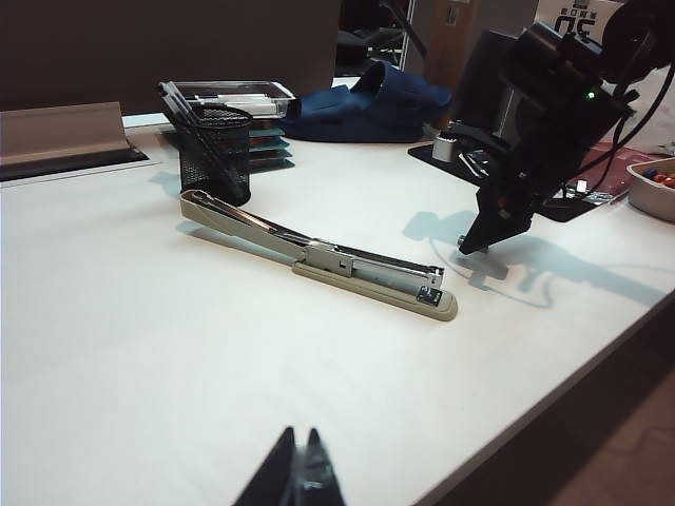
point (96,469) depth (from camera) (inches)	11
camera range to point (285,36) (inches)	33
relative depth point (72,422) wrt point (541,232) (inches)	-12
